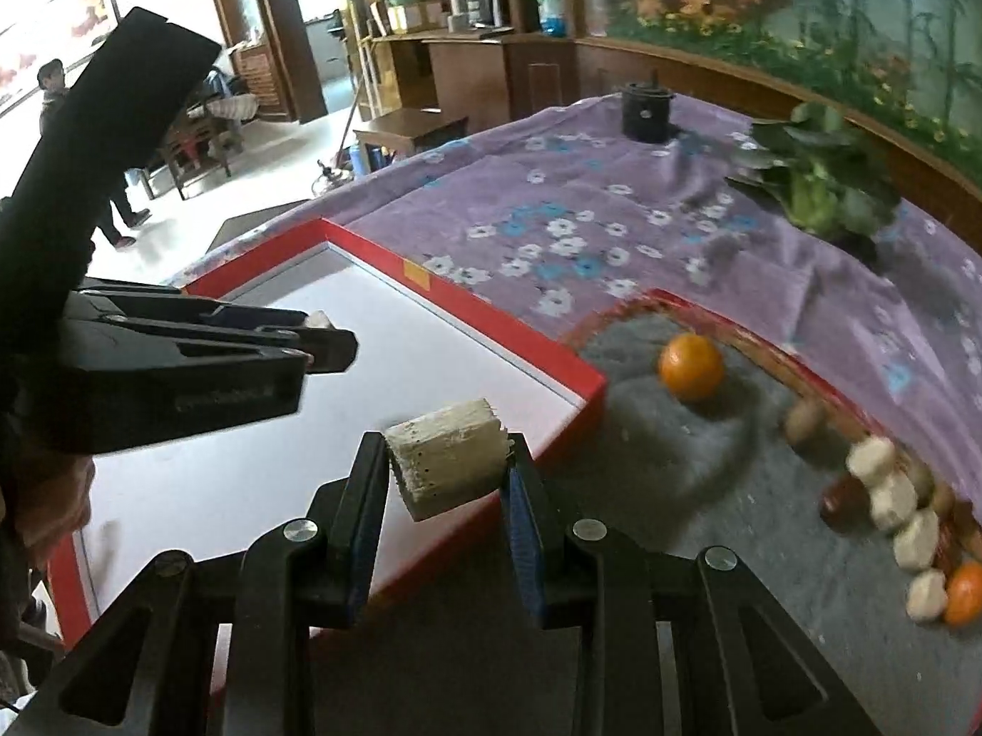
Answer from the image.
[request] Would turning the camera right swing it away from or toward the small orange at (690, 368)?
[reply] Toward.
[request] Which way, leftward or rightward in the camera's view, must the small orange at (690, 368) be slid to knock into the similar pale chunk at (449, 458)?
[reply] Leftward.
